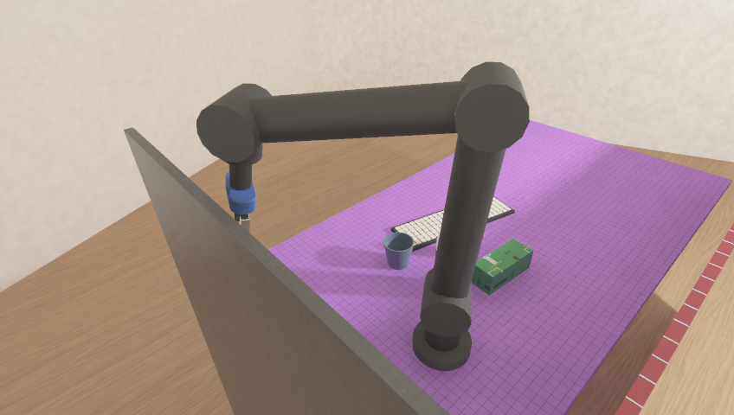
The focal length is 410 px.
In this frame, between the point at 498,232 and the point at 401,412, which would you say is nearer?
the point at 401,412

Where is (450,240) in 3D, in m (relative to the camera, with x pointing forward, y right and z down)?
(0.772, 0.158, 0.063)

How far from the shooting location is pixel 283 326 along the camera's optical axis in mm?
572

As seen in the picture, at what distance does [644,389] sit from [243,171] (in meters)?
0.727

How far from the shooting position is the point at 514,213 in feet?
4.769

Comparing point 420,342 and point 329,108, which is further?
point 420,342

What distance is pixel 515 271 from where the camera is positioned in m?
1.170

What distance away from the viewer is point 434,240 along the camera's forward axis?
1320 mm

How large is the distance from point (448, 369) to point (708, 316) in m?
1.793

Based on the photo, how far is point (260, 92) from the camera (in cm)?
74.9

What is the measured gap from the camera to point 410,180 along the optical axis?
1664 mm

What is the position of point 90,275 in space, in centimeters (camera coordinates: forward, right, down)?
(231.6, -156.8, 38.5)

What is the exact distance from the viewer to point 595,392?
166.6 centimetres

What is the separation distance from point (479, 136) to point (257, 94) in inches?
15.76

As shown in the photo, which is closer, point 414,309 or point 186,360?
point 414,309

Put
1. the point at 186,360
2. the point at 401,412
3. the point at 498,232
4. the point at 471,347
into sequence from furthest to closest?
1. the point at 186,360
2. the point at 498,232
3. the point at 471,347
4. the point at 401,412

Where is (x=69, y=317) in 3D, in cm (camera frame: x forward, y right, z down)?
(206.2, -150.1, 55.7)

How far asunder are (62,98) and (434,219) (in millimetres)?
2219

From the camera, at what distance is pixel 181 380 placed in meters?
1.755

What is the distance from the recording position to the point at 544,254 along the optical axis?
4.170 feet

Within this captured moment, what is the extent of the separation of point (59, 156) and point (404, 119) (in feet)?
8.155

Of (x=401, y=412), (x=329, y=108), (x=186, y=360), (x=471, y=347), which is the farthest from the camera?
(x=186, y=360)

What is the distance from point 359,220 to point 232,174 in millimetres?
696
